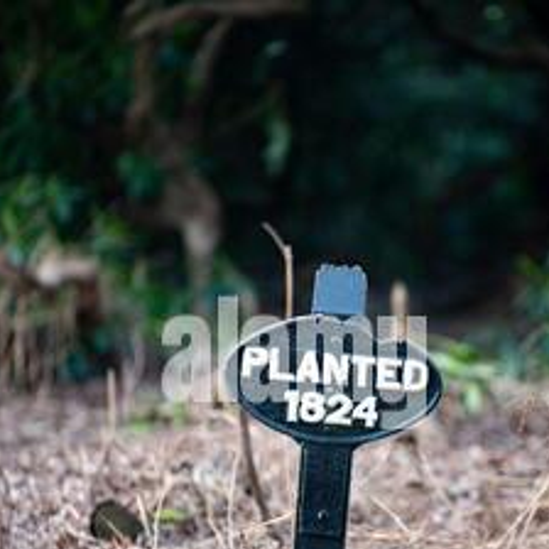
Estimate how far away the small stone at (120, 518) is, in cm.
482.4
